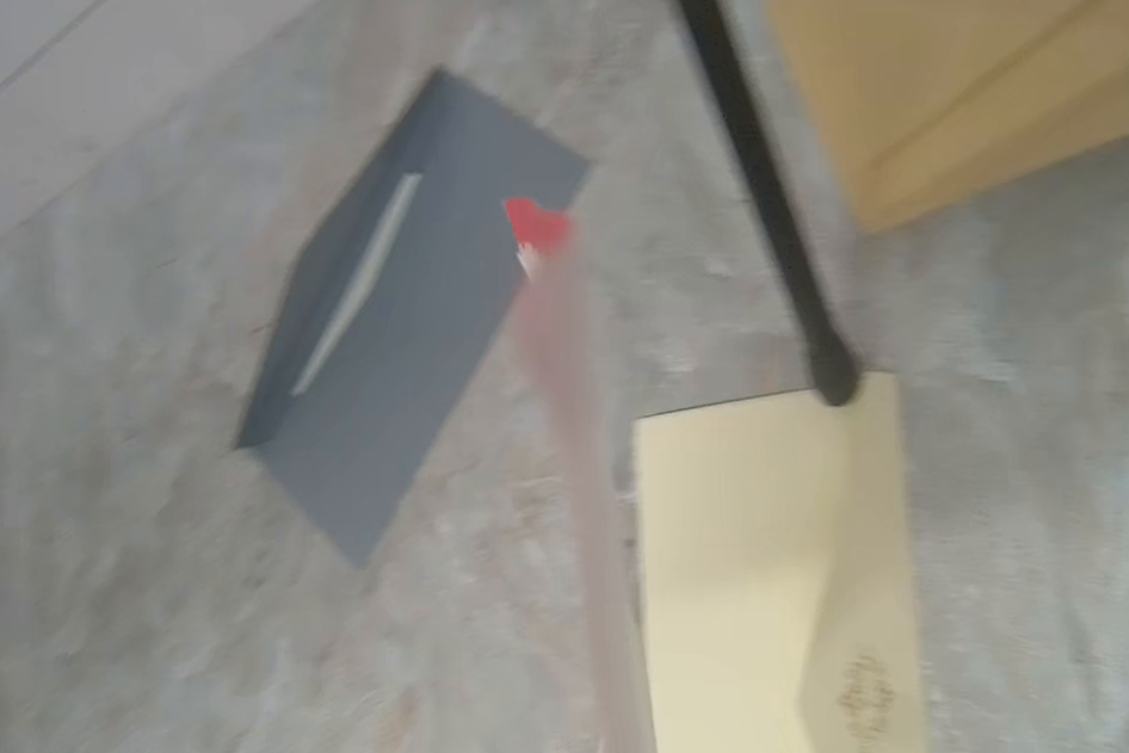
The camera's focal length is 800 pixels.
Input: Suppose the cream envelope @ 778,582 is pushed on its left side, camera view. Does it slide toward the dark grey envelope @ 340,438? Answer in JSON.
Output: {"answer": "no"}
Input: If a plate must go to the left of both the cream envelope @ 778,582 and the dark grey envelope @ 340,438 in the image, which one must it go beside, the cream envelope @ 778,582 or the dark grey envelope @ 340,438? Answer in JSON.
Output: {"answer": "the dark grey envelope"}
